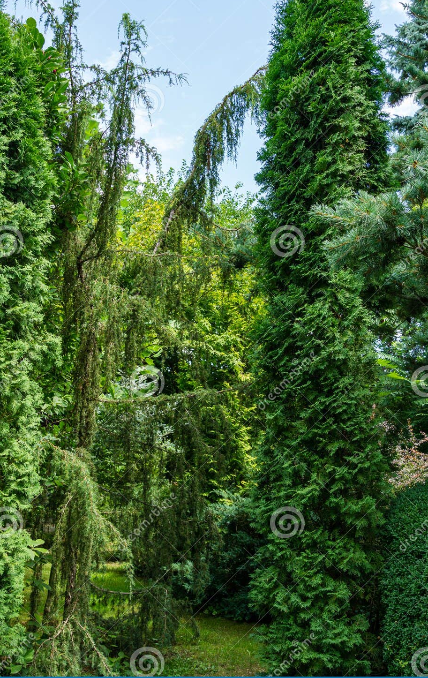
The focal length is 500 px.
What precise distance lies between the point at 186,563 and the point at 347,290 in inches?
170

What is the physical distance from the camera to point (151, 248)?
6.40 meters

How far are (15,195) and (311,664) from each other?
4.83m

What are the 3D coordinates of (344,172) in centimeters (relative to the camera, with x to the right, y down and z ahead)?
(133, -170, 501)

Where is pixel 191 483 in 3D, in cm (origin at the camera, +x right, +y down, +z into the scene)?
(-25, 159, 554)

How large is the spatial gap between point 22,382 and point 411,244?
11.2ft

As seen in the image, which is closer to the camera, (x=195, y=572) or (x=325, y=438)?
(x=325, y=438)

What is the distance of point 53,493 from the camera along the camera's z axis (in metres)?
5.35

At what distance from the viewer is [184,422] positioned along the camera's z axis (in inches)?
214

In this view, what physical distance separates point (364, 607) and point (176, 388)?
10.9 meters

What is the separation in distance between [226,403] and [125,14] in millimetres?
4259

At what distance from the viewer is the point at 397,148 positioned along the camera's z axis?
16.3 ft

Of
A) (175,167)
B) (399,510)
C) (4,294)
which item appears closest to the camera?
(4,294)

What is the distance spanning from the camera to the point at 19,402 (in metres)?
3.96

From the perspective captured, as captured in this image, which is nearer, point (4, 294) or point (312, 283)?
point (4, 294)

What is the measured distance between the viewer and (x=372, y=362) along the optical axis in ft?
16.0

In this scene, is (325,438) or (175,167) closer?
(325,438)

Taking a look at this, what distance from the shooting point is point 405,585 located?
4.39 meters

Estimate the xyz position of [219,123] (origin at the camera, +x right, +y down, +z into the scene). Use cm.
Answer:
(6, -260, 593)

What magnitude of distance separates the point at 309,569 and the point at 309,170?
13.0ft

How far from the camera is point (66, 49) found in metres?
5.32

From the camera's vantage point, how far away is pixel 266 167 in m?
5.84

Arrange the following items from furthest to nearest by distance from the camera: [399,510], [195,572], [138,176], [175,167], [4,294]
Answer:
[175,167] > [138,176] > [195,572] > [399,510] > [4,294]
